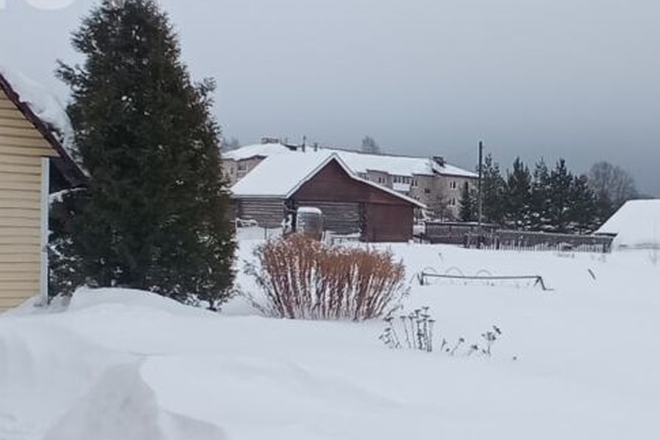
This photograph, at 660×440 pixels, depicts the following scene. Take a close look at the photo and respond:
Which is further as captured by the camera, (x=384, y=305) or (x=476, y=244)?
(x=476, y=244)

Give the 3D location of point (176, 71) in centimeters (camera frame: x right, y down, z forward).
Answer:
(-212, -206, 1206)

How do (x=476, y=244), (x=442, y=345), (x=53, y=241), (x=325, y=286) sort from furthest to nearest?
(x=476, y=244)
(x=53, y=241)
(x=325, y=286)
(x=442, y=345)

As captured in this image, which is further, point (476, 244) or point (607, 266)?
point (476, 244)

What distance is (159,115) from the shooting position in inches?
460

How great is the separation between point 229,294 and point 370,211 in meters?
33.3

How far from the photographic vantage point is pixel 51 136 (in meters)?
11.7

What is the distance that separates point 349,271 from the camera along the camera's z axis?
33.6 ft

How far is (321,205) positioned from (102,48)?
33882mm

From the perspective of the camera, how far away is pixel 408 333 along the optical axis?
961 cm

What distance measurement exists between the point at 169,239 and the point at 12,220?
220 cm

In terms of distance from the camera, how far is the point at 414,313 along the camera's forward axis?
943cm

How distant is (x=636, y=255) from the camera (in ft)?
130

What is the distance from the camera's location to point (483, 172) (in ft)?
210

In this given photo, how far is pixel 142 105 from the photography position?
11785mm

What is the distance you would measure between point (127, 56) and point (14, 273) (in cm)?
340

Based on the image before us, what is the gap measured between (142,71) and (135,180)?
1.61 metres

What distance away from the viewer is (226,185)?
1222 centimetres

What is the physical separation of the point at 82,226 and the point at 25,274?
3.53 ft

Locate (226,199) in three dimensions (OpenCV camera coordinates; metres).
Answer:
(-1.46, -0.27, 12.12)

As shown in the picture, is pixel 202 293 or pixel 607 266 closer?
pixel 202 293

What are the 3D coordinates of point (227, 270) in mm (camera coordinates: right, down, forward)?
(-1431, 745, 11838)

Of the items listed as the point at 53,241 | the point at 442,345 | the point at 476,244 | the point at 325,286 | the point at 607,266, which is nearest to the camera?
the point at 442,345
